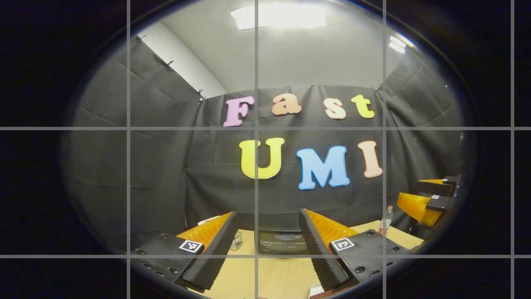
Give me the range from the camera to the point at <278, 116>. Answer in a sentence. Its depth is about 1.103 m.
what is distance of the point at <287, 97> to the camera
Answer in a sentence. I'd estimate 1.157 m.
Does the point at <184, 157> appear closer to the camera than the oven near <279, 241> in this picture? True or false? False.
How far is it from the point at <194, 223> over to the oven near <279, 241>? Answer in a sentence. That's roughly 0.872 m.
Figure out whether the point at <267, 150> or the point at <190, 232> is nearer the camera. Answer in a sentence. The point at <190, 232> is closer.
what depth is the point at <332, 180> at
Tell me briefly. Depth: 0.835 m.
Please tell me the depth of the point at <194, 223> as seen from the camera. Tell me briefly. Approximately 0.903 m.
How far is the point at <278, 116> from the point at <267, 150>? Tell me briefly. Roughly 0.364 m in a straight line.
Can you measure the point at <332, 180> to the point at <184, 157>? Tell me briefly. Just about 1.212 m.
